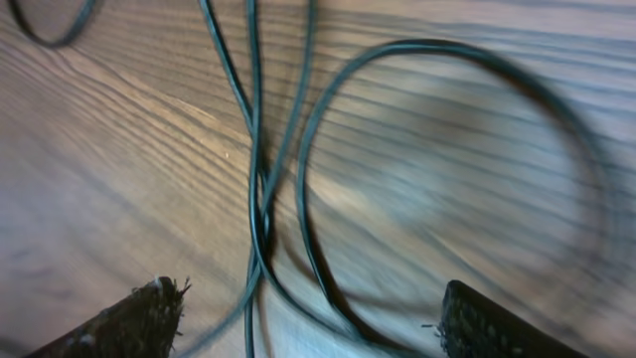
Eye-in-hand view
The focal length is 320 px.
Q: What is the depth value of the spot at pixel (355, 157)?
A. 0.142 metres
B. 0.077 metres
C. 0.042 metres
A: A. 0.142 metres
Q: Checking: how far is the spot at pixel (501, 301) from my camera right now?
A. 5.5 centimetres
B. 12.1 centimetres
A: B. 12.1 centimetres
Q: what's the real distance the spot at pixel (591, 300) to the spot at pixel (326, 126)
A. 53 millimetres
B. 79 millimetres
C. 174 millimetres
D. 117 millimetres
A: D. 117 millimetres
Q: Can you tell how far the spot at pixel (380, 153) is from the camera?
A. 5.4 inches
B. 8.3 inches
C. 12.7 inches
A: A. 5.4 inches
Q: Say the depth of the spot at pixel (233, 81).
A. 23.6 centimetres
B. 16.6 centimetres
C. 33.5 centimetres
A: B. 16.6 centimetres
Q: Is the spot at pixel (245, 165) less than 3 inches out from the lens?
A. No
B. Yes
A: A. No
